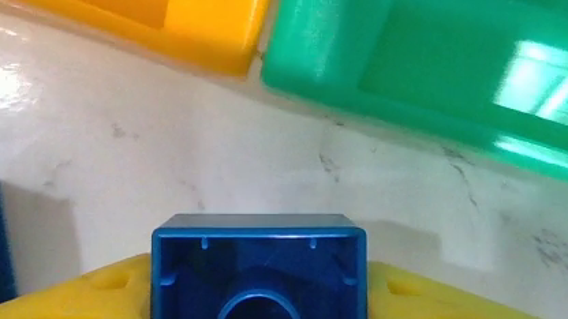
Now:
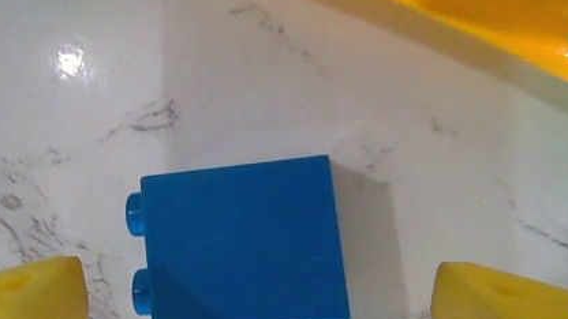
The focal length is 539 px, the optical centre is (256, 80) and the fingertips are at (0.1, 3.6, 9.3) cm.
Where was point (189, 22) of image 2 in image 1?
out of view
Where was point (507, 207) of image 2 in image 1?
[195, 209]
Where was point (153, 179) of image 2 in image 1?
out of view
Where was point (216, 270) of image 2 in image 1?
out of view
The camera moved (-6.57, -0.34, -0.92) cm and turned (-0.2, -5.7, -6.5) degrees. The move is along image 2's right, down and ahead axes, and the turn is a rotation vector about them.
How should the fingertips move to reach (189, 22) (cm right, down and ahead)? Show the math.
In image 1: out of view, so can't triangulate
Depth ~ 14.5 cm
Right of the camera = (x - centre x) * depth / focal length = (189 - 256) * 14.5 / 539 = -1.8 cm
Down from the camera = (y - centre y) * depth / focal length = (22 - 80) * 14.5 / 539 = -1.6 cm
Offset = (right, down, depth) - fingertips = (-1.8, -1.6, 14.5) - (0.1, 3.6, 9.3) = (-1.9, -5.2, 5.2) cm
Would the fingertips close on that exact spot? no
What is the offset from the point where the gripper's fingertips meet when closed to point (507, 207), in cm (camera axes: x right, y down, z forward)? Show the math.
In image 1: (195, 209)
Lens distortion: small
Corrected for the turn = (195, 209) rotated by (0.2, 5.7, 6.5) degrees = (235, 201)
Shift in x = 235 - 507 = -272 px
Pixels from centre = 235 - 256 = -21 px
Depth = (focal length * move right - pixels from centre * move ahead) / shift = (539 * (-6.57) - (-21) * (-0.92)) / (-272) = (-3541.23 - 19.32) / (-272) = -3560.55 / (-272) = 13.1 cm
Right of the camera = (x - centre x) * depth / focal length = (507 - 256) * 13.1 / 539 = 6.1 cm
Down from the camera = (y - centre y) * depth / focal length = (207 - 80) * 13.1 / 539 = 3.1 cm
Offset = (right, down, depth) - fingertips = (6.1, 3.1, 13.1) - (0.1, 3.6, 9.3) = (6.0, -0.5, 3.8) cm
Would the fingertips close on that exact spot? no
